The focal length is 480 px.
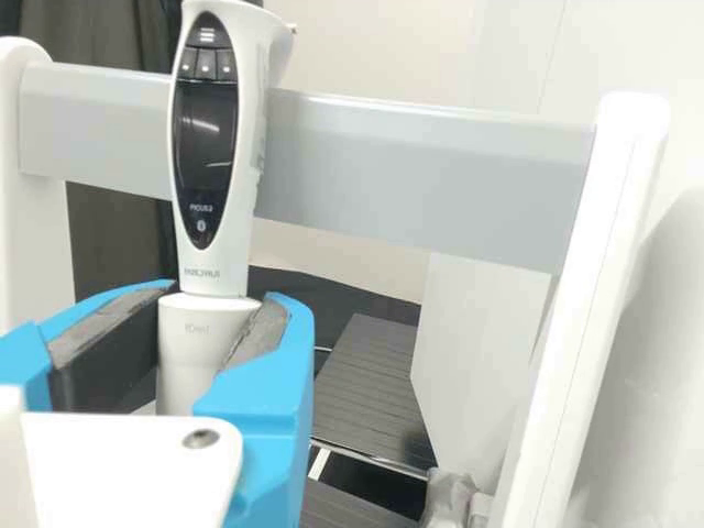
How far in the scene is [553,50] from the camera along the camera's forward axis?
0.885 ft

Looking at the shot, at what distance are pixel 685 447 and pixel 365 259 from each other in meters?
0.93

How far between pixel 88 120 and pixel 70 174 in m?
0.03

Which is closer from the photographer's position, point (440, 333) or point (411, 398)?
point (440, 333)

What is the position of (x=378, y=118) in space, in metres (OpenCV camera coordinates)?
(0.008, -0.054, 0.178)

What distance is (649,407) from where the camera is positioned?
0.655 ft

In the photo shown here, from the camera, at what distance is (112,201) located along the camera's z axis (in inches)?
40.85

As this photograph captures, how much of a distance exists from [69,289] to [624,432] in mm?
297

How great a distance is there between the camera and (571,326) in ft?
0.55

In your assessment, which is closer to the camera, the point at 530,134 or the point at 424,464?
the point at 530,134

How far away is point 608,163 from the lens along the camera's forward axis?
15.5 centimetres

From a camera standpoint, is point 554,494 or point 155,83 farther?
point 155,83

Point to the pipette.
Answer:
(206, 259)

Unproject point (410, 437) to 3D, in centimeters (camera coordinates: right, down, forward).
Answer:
(6.0, 19.3, 53.3)

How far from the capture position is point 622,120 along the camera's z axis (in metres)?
0.15

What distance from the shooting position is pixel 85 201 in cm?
99.1

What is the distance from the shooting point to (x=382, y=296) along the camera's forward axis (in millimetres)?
1103
